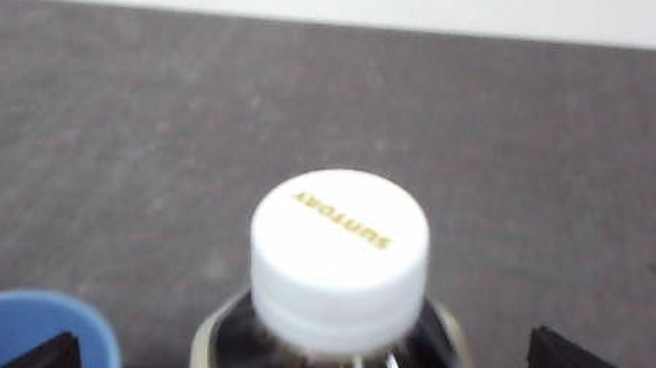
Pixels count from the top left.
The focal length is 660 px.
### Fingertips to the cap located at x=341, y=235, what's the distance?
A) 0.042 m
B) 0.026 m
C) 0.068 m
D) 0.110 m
B

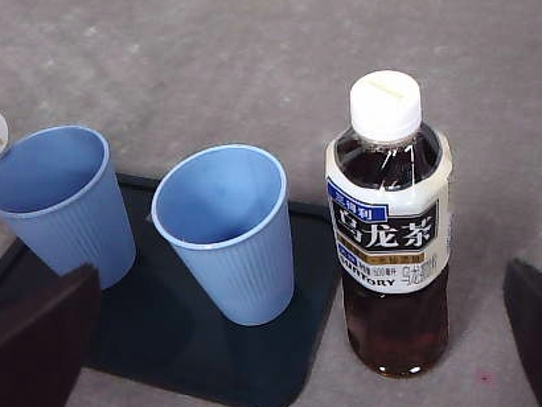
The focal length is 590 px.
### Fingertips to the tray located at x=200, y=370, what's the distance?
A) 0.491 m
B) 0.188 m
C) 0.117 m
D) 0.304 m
D

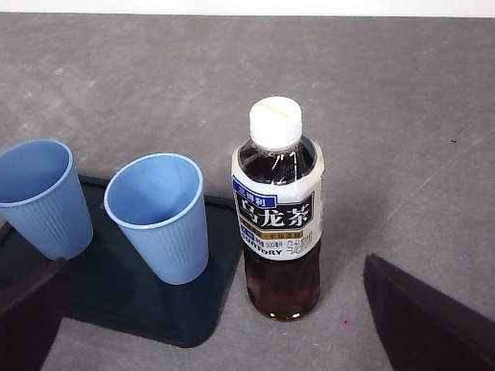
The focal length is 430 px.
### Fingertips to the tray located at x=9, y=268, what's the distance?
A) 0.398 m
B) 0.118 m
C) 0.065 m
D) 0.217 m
A

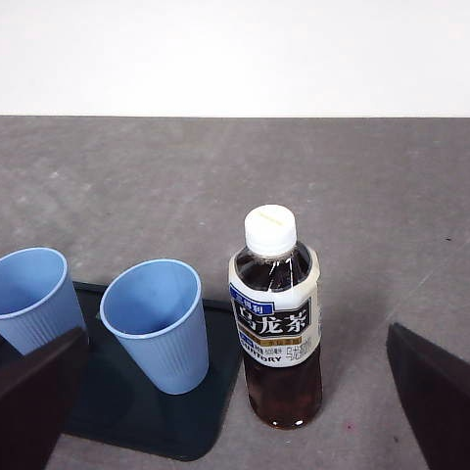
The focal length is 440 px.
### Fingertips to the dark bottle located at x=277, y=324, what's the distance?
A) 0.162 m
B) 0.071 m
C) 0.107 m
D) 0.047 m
A

